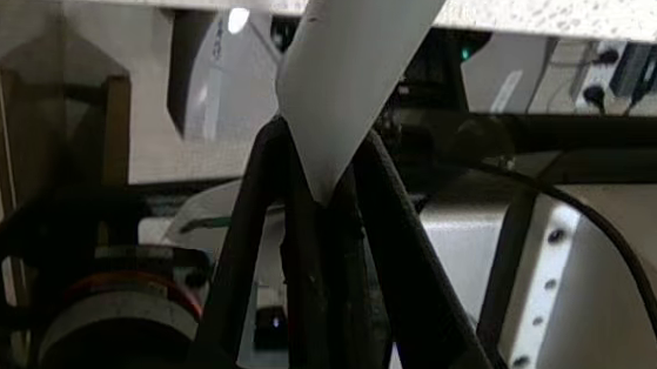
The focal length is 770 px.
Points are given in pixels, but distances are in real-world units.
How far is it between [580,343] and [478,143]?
161mm

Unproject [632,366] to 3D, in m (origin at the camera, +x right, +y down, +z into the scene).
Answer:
(0.156, 0.094, 0.418)

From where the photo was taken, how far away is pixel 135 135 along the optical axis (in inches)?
57.67

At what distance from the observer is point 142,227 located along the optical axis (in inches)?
15.73

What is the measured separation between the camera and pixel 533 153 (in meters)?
0.531

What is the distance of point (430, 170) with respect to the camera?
0.461 metres

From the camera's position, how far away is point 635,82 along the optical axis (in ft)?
5.339

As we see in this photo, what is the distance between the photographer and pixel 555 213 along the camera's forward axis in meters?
0.450

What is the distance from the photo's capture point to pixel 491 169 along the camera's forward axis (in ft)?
1.544

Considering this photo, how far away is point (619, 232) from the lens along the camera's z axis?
427 millimetres

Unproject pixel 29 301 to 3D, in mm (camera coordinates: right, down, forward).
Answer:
(-170, 66, 419)

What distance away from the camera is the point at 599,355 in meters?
0.444

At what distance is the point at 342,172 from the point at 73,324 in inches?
11.15

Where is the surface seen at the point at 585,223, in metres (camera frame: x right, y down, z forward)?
(0.142, 0.022, 0.448)
